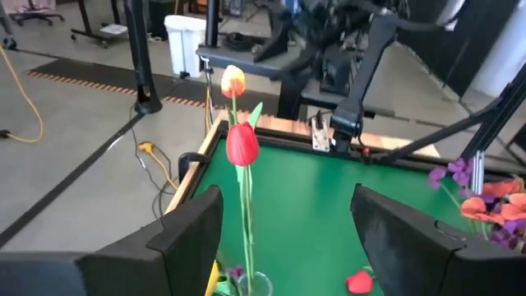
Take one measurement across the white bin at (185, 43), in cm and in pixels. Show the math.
Actual span ≈ 60.7 cm
Edge pixels: (181, 72), (185, 16)
Span in the image = sqrt((185 - 181)^2 + (72 - 16)^2) = 56 px
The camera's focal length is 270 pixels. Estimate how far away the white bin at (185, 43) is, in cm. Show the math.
Depth = focal length * actual span / span in the image = 270 * 60.7 / 56 = 292.7 cm
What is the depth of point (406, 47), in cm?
503.3
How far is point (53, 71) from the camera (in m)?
2.800
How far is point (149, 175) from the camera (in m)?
1.796
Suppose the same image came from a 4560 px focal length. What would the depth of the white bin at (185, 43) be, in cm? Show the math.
Depth = focal length * actual span / span in the image = 4560 * 60.7 / 56 = 4942.7 cm
